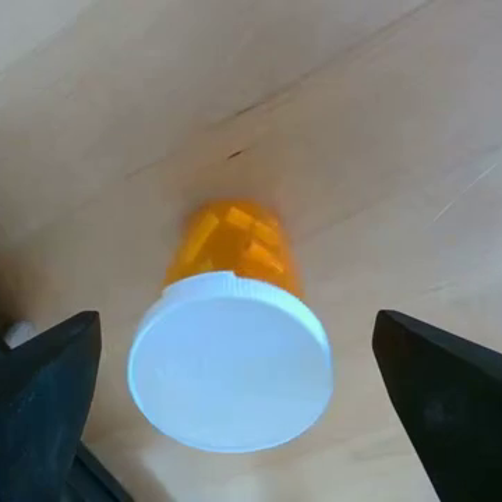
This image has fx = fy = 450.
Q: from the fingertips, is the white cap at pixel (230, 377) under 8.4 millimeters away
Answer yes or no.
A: no
